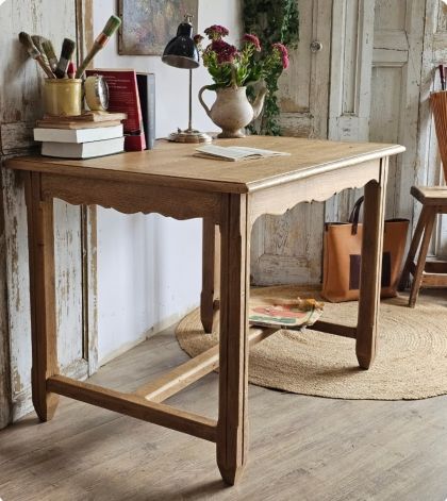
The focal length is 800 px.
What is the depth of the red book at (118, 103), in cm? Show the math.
Edge pixels: (114, 70), (126, 150)
True span across the view ~ 25.9 cm
Apparent span = sqrt((126 - 114)**2 + (150 - 70)**2) = 81 px
Distance = focal length * true span / apparent span = 800 * 25.9 / 81 = 255.8 cm
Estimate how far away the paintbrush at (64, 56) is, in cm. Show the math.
Edge pixels: (70, 39), (59, 79)
True span across the view ~ 12.3 cm
Apparent span = sqrt((70 - 59)**2 + (79 - 39)**2) = 41 px
Distance = focal length * true span / apparent span = 800 * 12.3 / 41 = 240.0 cm
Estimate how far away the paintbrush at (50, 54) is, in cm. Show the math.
Edge pixels: (44, 38), (56, 67)
True span across the view ~ 9.4 cm
Apparent span = sqrt((56 - 44)**2 + (67 - 38)**2) = 31 px
Distance = focal length * true span / apparent span = 800 * 9.4 / 31 = 242.6 cm
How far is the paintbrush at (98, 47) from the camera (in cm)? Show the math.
Edge pixels: (118, 16), (78, 78)
True span across the view ~ 22.1 cm
Apparent span = sqrt((118 - 78)**2 + (78 - 16)**2) = 74 px
Distance = focal length * true span / apparent span = 800 * 22.1 / 74 = 238.9 cm
